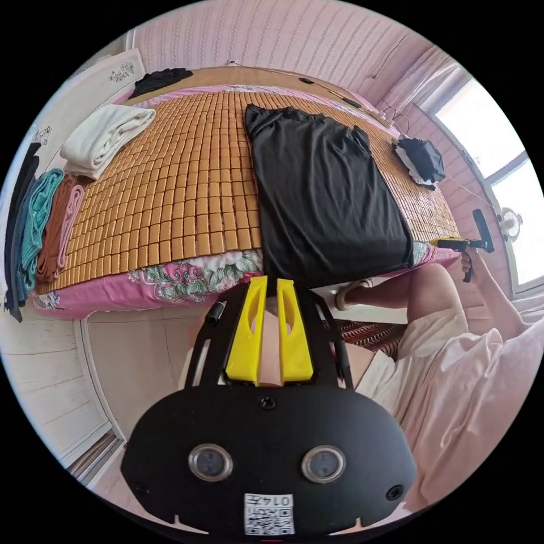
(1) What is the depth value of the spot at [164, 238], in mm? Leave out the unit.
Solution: 246
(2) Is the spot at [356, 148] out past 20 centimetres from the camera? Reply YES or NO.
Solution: YES
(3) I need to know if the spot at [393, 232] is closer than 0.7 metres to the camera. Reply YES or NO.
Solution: YES
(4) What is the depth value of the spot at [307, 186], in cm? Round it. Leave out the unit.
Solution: 33
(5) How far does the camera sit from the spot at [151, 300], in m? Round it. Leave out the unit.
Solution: 0.27
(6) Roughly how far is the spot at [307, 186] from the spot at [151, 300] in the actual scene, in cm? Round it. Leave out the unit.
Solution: 42
